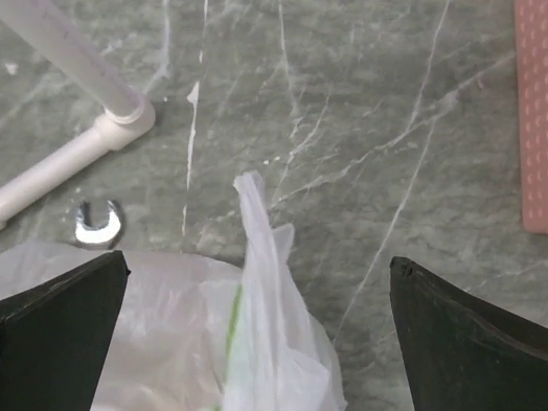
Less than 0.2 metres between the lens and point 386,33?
nope

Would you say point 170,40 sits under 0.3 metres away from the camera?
nope

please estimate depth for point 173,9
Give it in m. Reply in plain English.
0.427 metres or so.

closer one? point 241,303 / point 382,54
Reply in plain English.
Point 241,303.

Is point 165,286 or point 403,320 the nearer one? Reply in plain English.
It's point 403,320.

